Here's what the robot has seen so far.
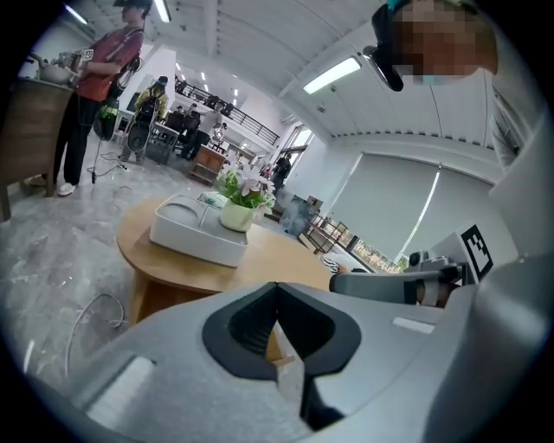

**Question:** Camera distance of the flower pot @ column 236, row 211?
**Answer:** 37.5 centimeters.

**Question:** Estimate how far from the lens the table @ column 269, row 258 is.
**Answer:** 52.4 centimeters.

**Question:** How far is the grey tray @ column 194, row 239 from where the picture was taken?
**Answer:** 28.8 centimeters.

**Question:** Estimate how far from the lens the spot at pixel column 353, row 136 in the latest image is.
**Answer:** 269.7 centimeters.

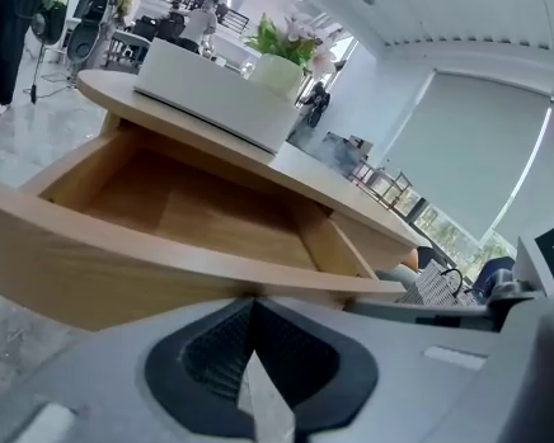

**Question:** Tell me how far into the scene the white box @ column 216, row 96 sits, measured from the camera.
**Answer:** 23.1 centimeters.

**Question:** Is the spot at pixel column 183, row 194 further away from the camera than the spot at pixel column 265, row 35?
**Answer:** No.

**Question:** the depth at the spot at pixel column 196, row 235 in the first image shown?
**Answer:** 28.7 centimeters.

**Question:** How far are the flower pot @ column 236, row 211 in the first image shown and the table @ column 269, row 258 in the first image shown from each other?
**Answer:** 25.6 centimeters.

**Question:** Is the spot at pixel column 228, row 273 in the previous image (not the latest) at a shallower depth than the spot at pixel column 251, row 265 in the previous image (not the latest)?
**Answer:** Yes.

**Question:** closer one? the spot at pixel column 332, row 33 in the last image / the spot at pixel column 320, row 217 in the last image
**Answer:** The spot at pixel column 320, row 217 in the last image.

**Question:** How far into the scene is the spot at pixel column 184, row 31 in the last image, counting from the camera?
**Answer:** 185.0 centimeters.

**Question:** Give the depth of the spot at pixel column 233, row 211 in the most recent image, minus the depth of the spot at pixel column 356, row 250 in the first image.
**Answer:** -200.6 centimeters.

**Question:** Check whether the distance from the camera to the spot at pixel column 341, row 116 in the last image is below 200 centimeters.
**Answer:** No.

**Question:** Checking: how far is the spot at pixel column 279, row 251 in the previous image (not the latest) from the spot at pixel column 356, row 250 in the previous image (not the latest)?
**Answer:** 229.5 centimeters.

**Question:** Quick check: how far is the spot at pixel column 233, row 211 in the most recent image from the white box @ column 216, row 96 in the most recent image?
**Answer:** 16.9 centimeters.

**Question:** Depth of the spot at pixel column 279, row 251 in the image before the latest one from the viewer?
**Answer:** 63.9 centimeters.

